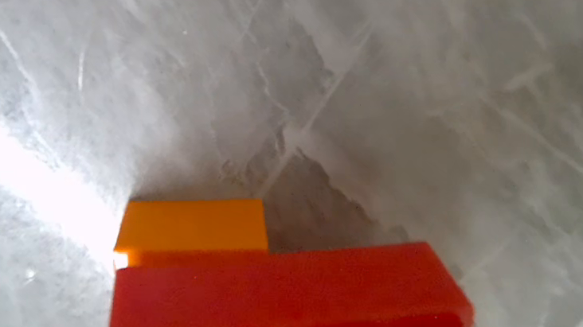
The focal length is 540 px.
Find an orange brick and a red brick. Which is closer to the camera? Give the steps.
Orange brick: at (193, 223), depth ≈ 11.8 cm
Red brick: at (283, 296), depth ≈ 9.6 cm
Comparison: 9.6 < 11.8
Answer: red brick
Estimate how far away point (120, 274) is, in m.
0.101
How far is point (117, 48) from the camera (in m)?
0.116
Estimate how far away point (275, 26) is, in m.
0.115
